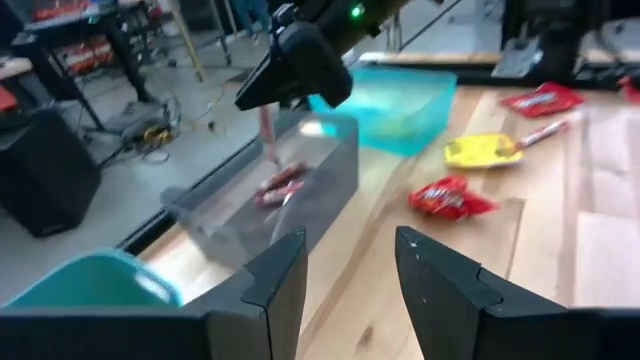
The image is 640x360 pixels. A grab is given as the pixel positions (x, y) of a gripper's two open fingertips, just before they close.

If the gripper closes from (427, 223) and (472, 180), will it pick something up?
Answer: Yes

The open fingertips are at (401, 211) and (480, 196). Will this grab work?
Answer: Yes

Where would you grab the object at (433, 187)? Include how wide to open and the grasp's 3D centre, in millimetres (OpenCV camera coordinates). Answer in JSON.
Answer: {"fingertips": [[425, 182], [488, 229]], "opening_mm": 90, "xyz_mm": [135, 21, 335]}

